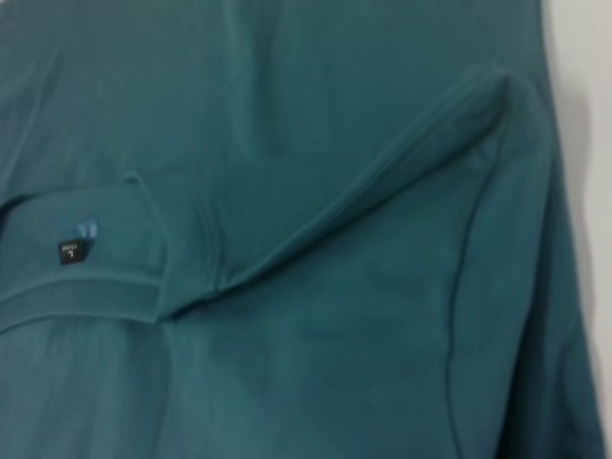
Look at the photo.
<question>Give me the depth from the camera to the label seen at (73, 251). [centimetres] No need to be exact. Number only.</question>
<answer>34</answer>
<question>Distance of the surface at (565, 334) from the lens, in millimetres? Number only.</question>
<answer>218</answer>
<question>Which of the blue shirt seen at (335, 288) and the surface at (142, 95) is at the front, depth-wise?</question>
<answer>blue shirt seen at (335, 288)</answer>
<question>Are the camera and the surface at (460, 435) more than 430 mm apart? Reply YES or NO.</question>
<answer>NO.</answer>
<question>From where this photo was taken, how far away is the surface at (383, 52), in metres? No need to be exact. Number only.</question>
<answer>0.32</answer>
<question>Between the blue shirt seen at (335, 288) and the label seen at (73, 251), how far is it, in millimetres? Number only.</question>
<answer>171</answer>
